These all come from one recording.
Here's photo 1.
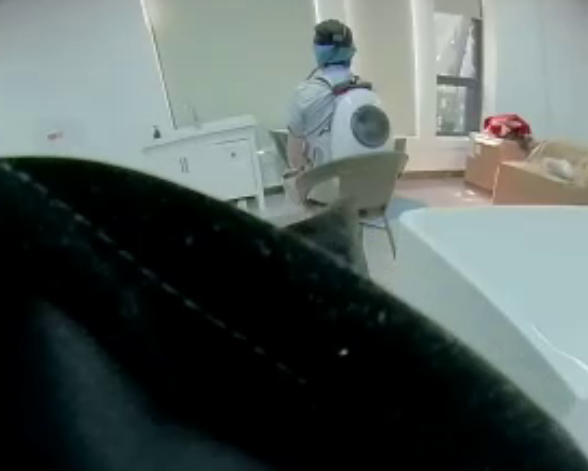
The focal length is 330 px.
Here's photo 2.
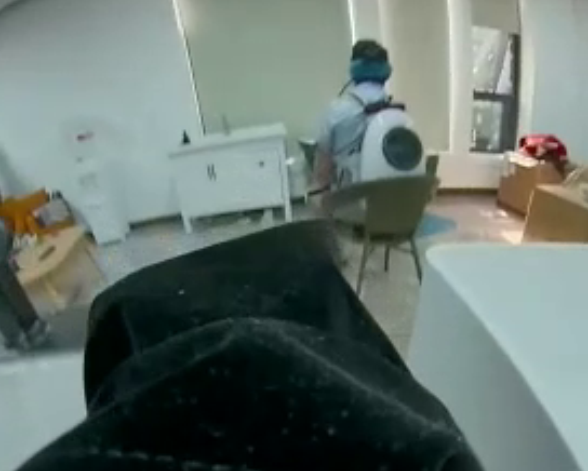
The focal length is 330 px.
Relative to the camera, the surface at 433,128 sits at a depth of 3.54 m.
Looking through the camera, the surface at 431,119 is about 3.52 m away.
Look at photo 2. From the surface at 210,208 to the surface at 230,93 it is 1.15 m.
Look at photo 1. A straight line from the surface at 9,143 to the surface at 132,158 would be 1.33 m long.
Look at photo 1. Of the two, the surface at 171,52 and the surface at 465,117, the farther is the surface at 465,117.
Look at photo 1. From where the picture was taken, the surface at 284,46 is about 3.24 m away.
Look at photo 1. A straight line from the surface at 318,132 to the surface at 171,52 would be 2.30 m long.
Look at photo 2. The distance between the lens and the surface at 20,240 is 2.71 m.
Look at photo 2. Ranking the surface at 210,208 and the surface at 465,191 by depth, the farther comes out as the surface at 465,191.
